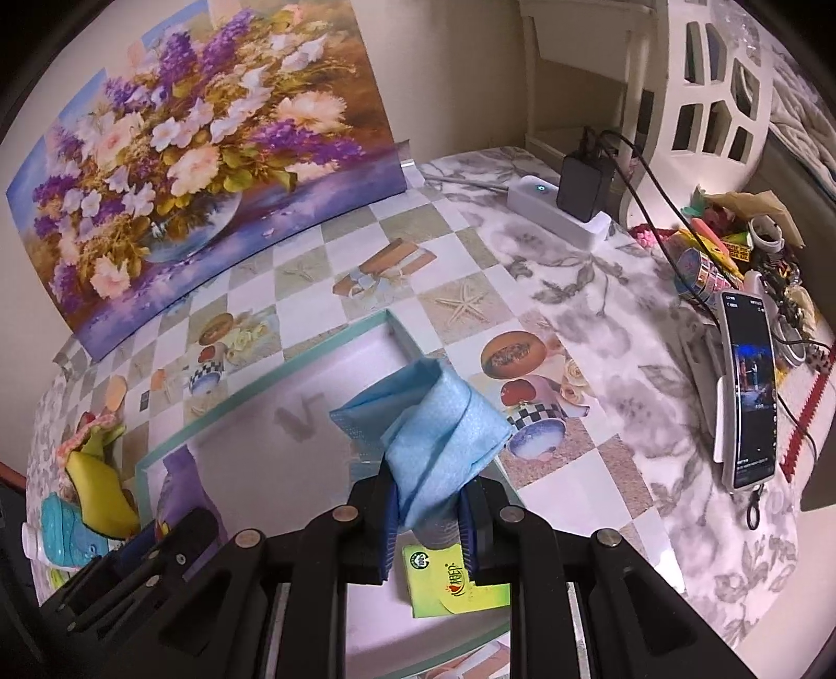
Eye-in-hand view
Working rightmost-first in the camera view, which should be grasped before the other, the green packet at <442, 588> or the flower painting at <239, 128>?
the green packet
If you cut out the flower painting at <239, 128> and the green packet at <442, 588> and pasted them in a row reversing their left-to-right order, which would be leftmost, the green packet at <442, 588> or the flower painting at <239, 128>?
the green packet
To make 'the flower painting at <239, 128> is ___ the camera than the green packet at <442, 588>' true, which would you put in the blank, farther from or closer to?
farther from
